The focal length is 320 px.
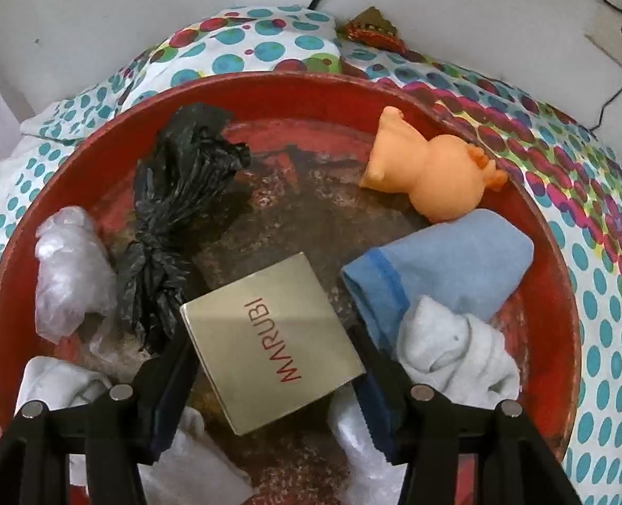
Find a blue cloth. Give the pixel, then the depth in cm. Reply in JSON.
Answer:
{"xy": [448, 270], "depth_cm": 13.8}

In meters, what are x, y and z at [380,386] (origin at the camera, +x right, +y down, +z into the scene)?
(0.020, 0.036, 0.080)

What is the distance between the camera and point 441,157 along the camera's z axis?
154 millimetres

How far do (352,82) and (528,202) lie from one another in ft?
0.45

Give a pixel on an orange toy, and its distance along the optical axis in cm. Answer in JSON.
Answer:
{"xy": [432, 166], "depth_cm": 15.7}

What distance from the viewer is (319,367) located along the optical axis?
3.45 inches

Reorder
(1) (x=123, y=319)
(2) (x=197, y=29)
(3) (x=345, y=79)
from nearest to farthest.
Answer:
(1) (x=123, y=319) < (3) (x=345, y=79) < (2) (x=197, y=29)

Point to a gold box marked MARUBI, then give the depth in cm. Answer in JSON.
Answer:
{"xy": [270, 343], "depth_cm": 8.8}

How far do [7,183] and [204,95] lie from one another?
439 mm

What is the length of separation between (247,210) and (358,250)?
2.68 inches

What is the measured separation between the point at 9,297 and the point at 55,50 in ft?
1.55

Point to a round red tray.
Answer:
(552, 301)

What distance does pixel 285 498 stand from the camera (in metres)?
0.12

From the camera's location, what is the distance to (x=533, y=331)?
16.3 cm

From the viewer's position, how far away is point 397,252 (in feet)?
0.48

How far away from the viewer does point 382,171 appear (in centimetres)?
16.2

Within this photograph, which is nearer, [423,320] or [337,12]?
[423,320]

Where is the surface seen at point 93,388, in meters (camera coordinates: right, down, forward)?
(-0.093, 0.061, 0.106)

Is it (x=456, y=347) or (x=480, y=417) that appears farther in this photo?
(x=456, y=347)

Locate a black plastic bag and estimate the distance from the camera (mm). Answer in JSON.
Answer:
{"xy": [177, 208], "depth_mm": 135}

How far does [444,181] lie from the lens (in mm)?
157

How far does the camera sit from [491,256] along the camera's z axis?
0.461ft
